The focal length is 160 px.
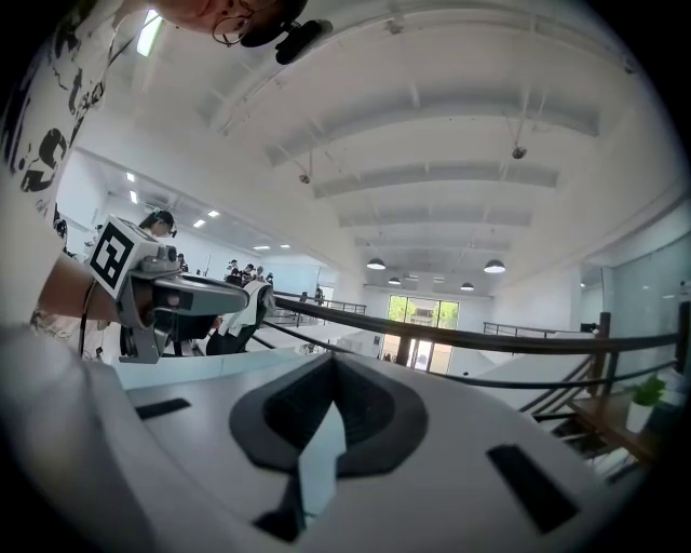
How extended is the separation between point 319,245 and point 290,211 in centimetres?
137.0

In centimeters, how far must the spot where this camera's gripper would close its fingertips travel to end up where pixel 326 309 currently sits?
96.5

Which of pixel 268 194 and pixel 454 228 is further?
pixel 454 228

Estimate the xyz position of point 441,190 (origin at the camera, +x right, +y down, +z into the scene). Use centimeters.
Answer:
(246.7, -201.6, 325.2)

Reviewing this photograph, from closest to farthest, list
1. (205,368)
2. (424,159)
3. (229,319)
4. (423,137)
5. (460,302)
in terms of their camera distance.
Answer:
1. (205,368)
2. (229,319)
3. (423,137)
4. (424,159)
5. (460,302)

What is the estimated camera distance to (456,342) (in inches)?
25.52

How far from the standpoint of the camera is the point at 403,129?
6.854ft

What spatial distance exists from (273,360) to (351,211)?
16.048 ft

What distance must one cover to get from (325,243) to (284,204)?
5.916 feet

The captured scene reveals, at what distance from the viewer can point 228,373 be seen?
48.4 cm

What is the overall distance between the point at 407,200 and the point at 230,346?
182.91 inches

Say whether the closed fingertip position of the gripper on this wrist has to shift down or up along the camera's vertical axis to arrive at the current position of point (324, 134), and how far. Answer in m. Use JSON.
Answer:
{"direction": "up", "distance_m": 2.546}

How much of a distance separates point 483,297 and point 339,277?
222.46 inches

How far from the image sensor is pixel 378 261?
4543mm

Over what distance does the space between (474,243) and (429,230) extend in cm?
171.2

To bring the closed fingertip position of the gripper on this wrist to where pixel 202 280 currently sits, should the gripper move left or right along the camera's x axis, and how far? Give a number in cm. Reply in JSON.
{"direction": "left", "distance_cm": 17.7}

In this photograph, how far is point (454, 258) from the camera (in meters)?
5.359

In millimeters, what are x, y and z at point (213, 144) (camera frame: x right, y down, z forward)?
(-2164, -2288, 1958)

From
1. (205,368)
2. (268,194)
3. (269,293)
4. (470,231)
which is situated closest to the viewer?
(205,368)

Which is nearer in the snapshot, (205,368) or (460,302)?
(205,368)

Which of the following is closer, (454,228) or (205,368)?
(205,368)

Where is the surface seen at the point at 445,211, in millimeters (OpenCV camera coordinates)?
(3027, -1799, 3922)

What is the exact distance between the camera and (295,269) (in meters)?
5.855

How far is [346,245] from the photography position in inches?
233.63

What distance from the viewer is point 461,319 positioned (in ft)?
16.755

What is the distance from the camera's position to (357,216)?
5.139 m

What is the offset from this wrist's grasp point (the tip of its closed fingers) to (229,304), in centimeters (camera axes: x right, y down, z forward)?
(-11.0, -2.2, 5.0)
